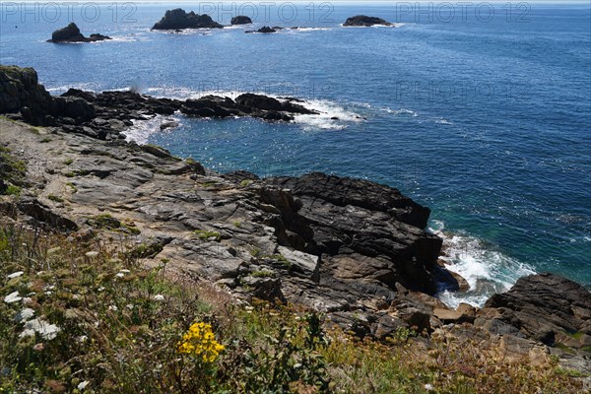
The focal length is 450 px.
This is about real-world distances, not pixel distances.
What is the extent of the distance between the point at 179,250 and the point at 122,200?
577cm

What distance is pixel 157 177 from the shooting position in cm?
2331

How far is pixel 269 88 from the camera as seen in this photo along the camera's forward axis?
74688 millimetres

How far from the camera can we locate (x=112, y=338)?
5234 millimetres

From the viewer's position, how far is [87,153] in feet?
82.0

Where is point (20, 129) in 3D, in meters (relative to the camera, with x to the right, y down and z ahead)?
(-15.88, -3.89, 26.23)

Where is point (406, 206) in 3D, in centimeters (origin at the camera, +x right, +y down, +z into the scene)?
(818, 69, 3359)

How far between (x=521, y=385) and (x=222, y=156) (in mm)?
41949

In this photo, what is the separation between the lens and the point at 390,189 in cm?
3500

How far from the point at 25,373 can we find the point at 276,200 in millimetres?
19376

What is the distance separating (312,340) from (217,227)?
44.8ft

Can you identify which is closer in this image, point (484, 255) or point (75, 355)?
point (75, 355)

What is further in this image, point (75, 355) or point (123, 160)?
point (123, 160)

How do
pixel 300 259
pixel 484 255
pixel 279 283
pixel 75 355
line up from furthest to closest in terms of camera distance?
pixel 484 255, pixel 300 259, pixel 279 283, pixel 75 355

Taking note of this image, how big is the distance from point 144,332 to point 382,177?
38.2m

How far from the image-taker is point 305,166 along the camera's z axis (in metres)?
44.1

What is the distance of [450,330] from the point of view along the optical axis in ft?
60.0

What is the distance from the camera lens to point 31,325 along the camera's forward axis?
4.94m

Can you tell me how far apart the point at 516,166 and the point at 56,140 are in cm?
3920

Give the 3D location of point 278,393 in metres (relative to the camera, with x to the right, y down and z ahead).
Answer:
(-0.17, 1.93, 4.47)

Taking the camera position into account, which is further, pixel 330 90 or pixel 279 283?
pixel 330 90

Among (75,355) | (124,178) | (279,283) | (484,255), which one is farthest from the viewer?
(484,255)

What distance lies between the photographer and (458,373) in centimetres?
646
